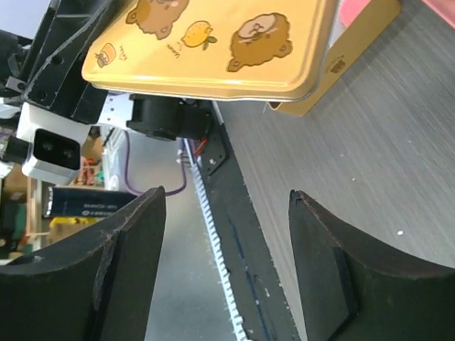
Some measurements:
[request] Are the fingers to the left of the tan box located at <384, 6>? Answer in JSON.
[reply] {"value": true}
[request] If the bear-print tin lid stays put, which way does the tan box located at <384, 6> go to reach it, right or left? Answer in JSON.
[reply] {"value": "left"}
